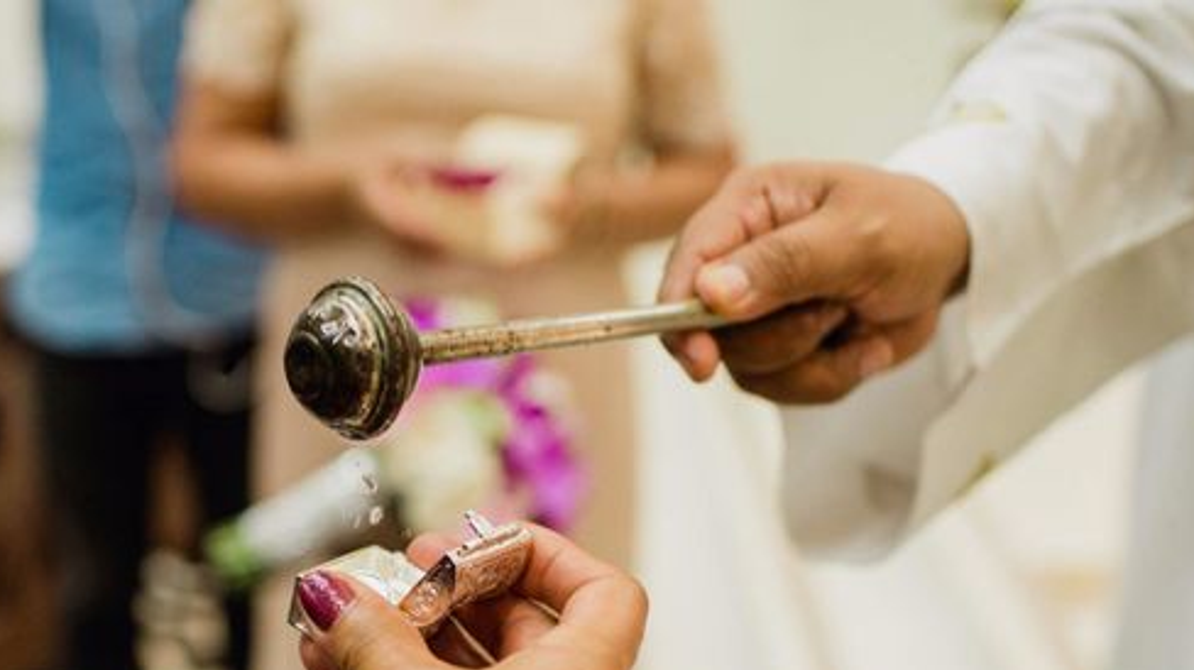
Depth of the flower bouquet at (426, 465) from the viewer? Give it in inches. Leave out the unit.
59.2
